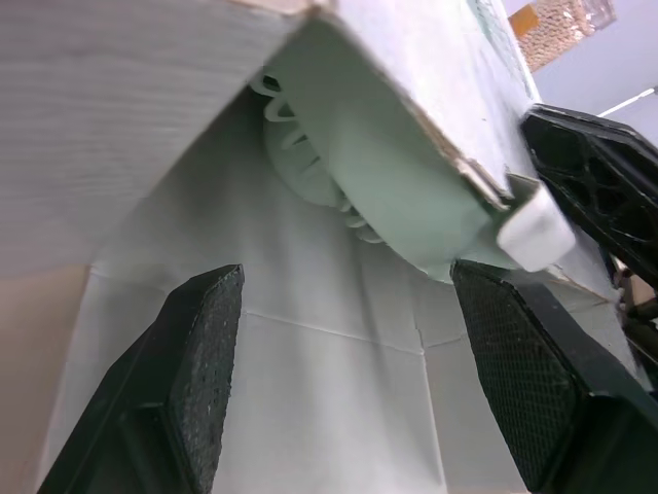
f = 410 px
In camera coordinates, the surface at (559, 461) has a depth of 6.1 cm.
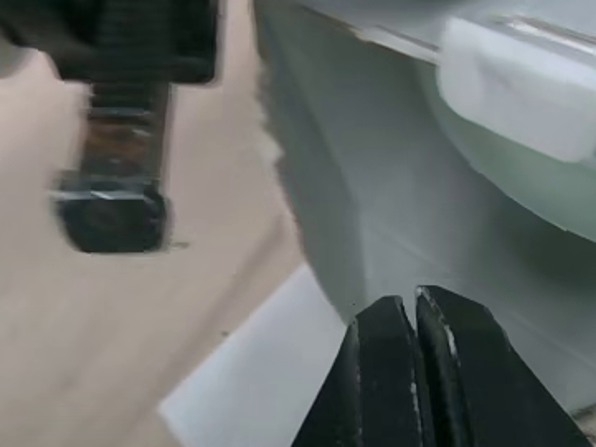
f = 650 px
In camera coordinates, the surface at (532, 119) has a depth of 10.0 cm.
